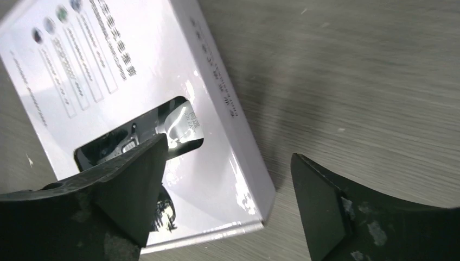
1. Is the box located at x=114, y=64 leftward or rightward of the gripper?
Left.
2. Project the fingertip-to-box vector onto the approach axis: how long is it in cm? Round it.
9 centimetres.
